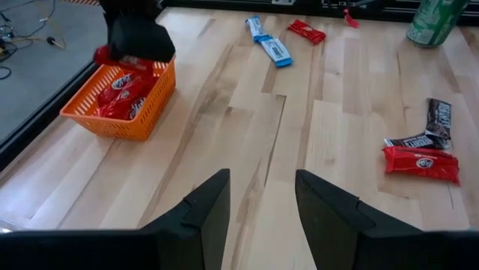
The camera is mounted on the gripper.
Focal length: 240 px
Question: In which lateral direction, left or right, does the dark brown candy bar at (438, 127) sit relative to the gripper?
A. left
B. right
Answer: B.

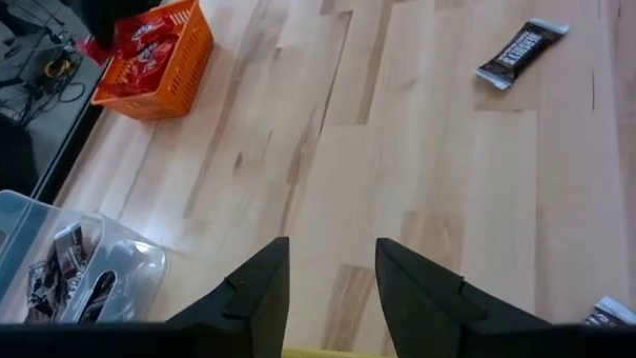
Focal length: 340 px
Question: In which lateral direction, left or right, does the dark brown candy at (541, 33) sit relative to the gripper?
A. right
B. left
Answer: A.

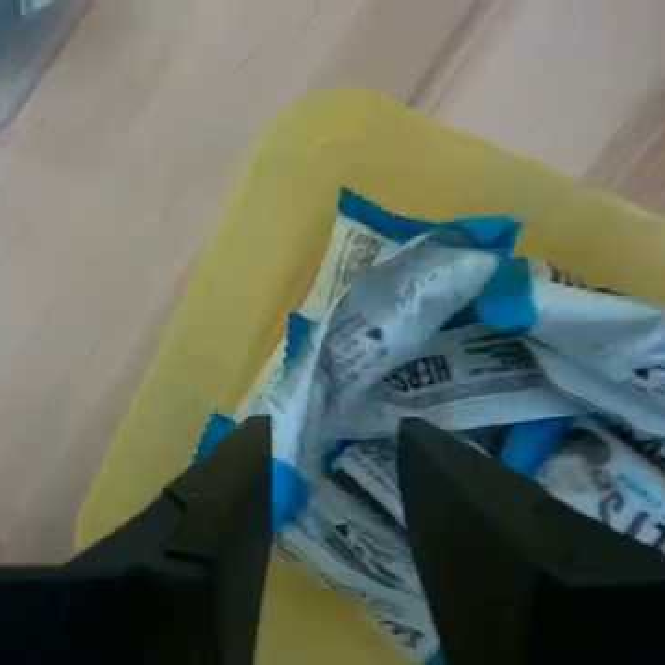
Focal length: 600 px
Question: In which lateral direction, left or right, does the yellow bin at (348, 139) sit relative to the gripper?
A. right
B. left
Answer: A.

